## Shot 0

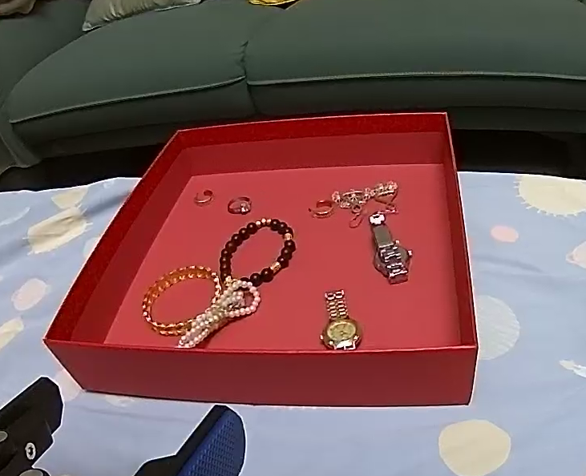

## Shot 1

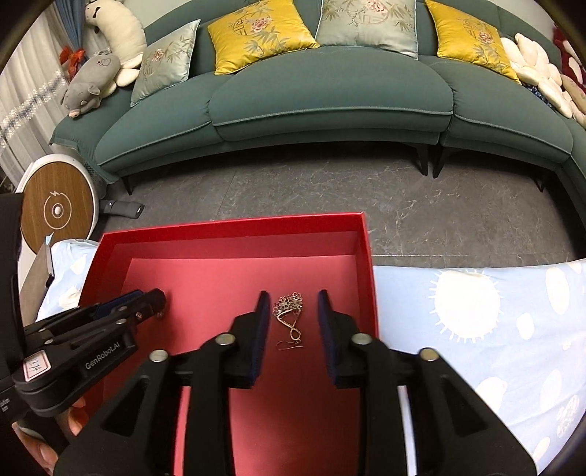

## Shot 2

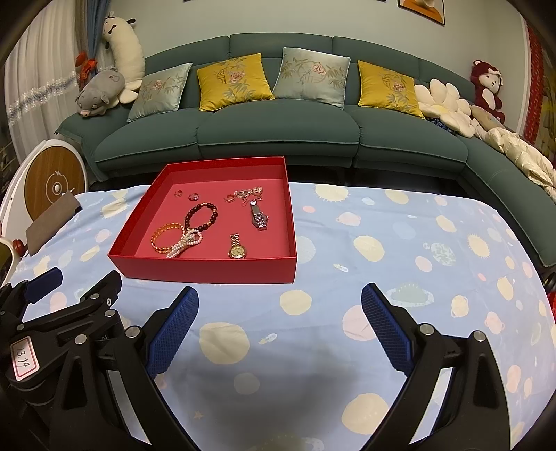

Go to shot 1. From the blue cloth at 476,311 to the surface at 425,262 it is 0.476 m.
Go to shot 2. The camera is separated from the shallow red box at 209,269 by 0.220 m.
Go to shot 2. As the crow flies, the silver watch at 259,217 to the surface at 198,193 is 0.153 m.
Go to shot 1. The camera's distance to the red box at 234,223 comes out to 0.146 m.
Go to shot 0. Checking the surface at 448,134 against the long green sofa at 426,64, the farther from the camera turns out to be the long green sofa at 426,64.
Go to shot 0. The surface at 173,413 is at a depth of 0.264 m.
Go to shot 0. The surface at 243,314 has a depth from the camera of 0.307 m.
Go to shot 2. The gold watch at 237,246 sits 0.279 m from the camera.
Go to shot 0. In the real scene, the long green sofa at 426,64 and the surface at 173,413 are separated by 0.732 m, point to point.
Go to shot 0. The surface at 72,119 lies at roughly 1.062 m from the camera.
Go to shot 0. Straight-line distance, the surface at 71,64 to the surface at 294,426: 1.127 m.
